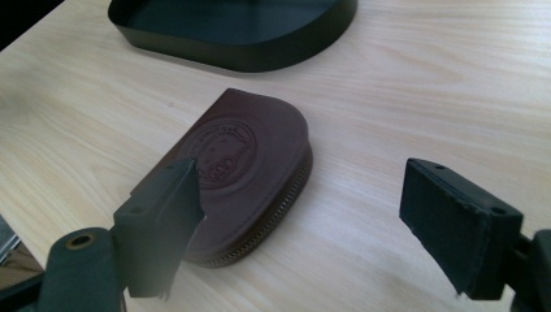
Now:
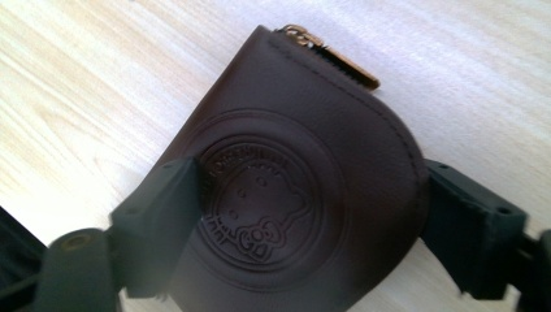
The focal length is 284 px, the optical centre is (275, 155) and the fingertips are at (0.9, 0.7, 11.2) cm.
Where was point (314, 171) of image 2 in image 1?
[251, 129]
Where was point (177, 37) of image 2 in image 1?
[192, 118]
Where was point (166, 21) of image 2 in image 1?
[188, 113]
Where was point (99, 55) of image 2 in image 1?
[144, 132]
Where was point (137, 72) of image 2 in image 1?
[163, 135]
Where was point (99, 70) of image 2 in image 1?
[141, 138]
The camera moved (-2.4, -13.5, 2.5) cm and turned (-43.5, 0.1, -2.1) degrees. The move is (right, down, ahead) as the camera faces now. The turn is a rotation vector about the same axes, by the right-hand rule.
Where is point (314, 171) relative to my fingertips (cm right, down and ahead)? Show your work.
In image 1: (251, 129)
Lens distortion: small
Without the rotation = (251, 129) rotated by (43.5, -0.1, 2.1) degrees = (245, -170)
Shift in y = -170 - 171 = -341 px
Pixels from centre = -170 - 155 = -325 px
Depth = (focal length · move down - pixels from centre · move ahead) / shift = (284 · (-13.5) - (-325) · 2.5) / (-341) = (-3834 - (-812.5)) / (-341) = -3021.5 / (-341) = 8.9 cm
Right of the camera = (x - centre x) · depth / focal length = (314 - 275) · 8.9 / 284 = 1.2 cm
Down from the camera = (y - centre y) · depth / focal length = (171 - 155) · 8.9 / 284 = 0.5 cm
Offset = (right, down, depth) - fingertips = (1.2, 0.5, 8.9) - (0.9, 0.7, 11.2) = (0.3, -0.2, -2.3) cm
Would the fingertips close on that exact spot? yes
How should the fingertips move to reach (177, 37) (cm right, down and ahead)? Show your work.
In image 1: (192, 118)
Lens distortion: small
Without the rotation = (192, 118) rotated by (43.5, -0.1, 2.1) degrees = (151, -201)
Shift in y = -201 - 37 = -238 px
Pixels from centre = -201 - 155 = -356 px
Depth = (focal length · move down - pixels from centre · move ahead) / shift = (284 · (-13.5) - (-356) · 2.5) / (-238) = (-3834 - (-890)) / (-238) = -2944 / (-238) = 12.4 cm
Right of the camera = (x - centre x) · depth / focal length = (177 - 275) · 12.4 / 284 = -4.3 cm
Down from the camera = (y - centre y) · depth / focal length = (37 - 155) · 12.4 / 284 = -5.2 cm
Offset = (right, down, depth) - fingertips = (-4.3, -5.2, 12.4) - (0.9, 0.7, 11.2) = (-5.2, -5.9, 1.2) cm
Would the fingertips close on that exact spot? no
